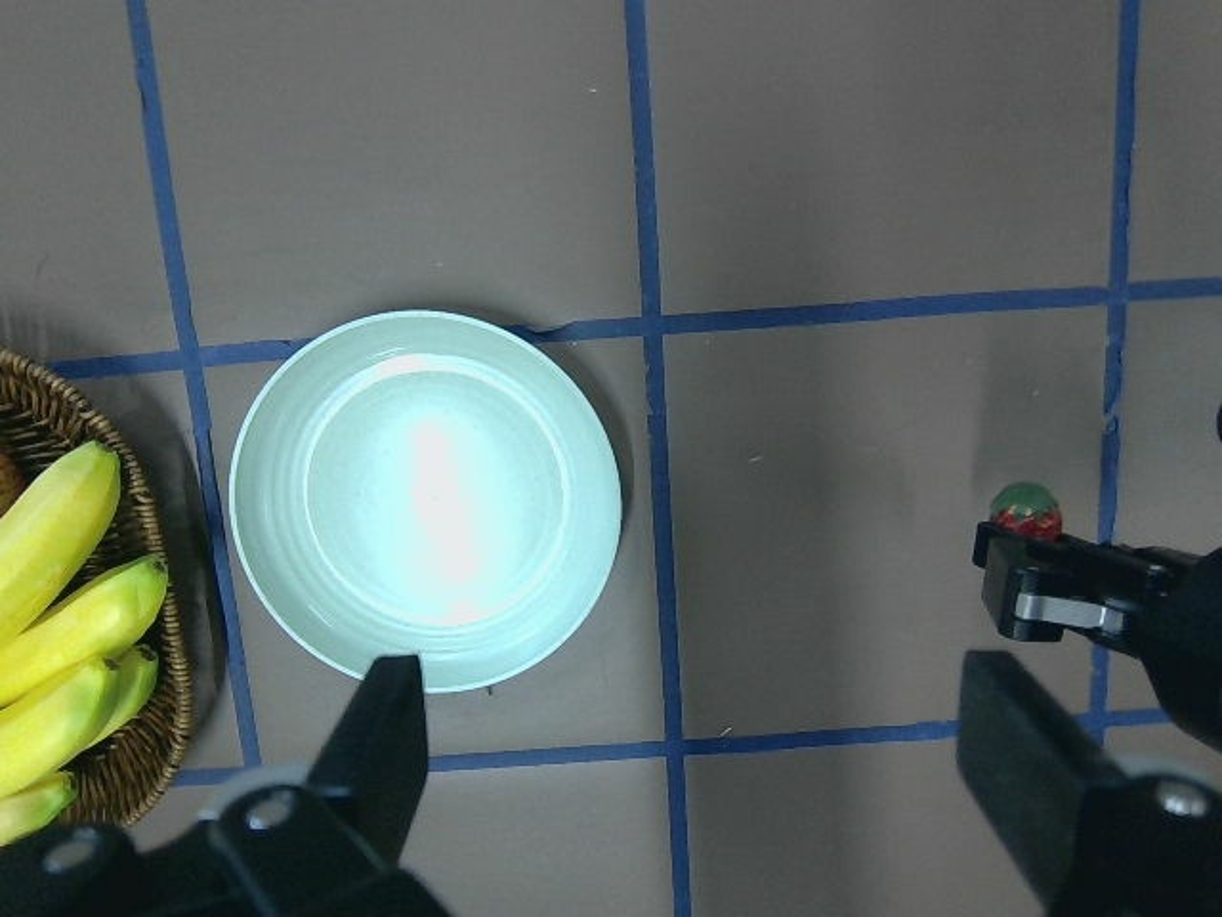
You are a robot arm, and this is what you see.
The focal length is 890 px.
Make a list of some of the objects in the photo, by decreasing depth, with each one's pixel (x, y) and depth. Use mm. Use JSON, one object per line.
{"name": "light green plate", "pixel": [434, 486], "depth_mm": 464}
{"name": "wicker basket", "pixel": [42, 417], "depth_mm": 448}
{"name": "brown round fruit", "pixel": [12, 484], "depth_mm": 440}
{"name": "yellow banana", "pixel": [23, 812], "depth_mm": 438}
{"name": "yellow banana", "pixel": [138, 667], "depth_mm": 437}
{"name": "yellow banana", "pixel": [107, 614], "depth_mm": 415}
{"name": "yellow banana", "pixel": [54, 721], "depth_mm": 414}
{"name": "yellow banana", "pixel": [67, 509], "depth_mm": 405}

